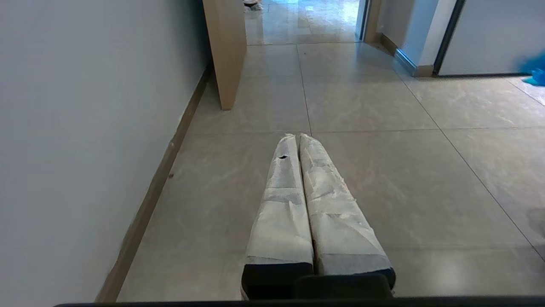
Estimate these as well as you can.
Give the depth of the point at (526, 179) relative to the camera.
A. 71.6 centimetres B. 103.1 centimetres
B
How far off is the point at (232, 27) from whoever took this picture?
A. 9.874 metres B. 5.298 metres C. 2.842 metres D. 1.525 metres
D
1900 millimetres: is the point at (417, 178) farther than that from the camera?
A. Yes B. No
B
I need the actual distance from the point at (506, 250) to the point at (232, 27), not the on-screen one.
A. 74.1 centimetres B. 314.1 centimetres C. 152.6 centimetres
C
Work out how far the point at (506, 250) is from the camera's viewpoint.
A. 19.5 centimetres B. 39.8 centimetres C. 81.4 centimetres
C
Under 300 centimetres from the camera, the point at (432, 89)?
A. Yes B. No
A
